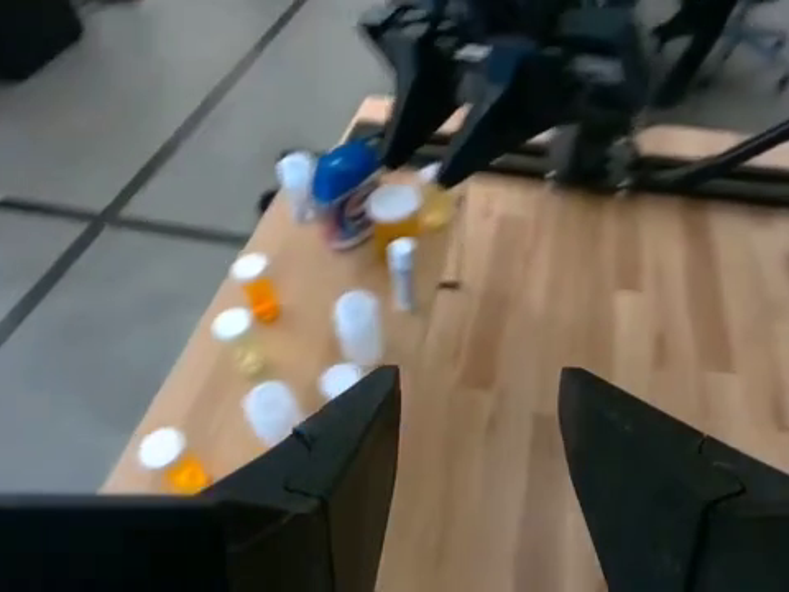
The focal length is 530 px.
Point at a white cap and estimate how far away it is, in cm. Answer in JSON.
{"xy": [161, 446], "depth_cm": 32.9}
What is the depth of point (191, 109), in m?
2.502
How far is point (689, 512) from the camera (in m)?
0.061
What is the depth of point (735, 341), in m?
0.616
